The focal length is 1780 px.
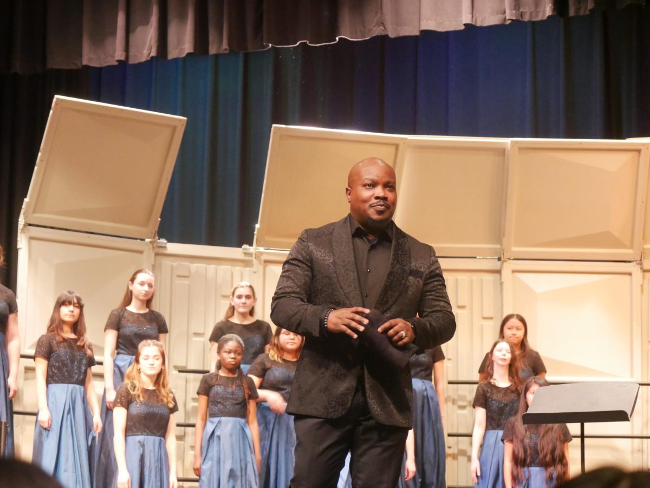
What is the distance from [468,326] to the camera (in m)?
11.6

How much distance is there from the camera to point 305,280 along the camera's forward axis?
4.50 m

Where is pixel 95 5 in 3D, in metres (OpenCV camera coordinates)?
(-1.57, -1.63, 12.20)

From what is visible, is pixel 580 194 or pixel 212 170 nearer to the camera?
pixel 580 194

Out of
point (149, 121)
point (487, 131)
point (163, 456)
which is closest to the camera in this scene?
point (163, 456)

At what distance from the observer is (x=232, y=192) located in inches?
547

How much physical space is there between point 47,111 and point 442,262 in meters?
3.88

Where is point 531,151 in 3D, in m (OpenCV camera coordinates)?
(1.30, -0.58, 11.22)

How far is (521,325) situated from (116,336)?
2.41 m

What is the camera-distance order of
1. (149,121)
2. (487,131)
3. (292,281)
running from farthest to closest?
(487,131) > (149,121) > (292,281)

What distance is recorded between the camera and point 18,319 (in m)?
9.95

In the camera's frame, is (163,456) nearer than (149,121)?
Yes

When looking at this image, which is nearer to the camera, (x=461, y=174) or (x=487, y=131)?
(x=461, y=174)

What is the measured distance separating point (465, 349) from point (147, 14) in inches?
121

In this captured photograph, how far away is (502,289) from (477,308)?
0.27 m

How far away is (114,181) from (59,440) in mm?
2103

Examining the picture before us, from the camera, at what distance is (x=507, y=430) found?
946 cm

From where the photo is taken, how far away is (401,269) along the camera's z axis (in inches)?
175

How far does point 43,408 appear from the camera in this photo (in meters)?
9.13

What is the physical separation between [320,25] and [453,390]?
98.9 inches

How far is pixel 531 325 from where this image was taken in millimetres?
11422

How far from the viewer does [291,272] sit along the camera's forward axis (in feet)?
14.8

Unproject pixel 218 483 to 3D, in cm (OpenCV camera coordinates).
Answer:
(-55, 125, 928)
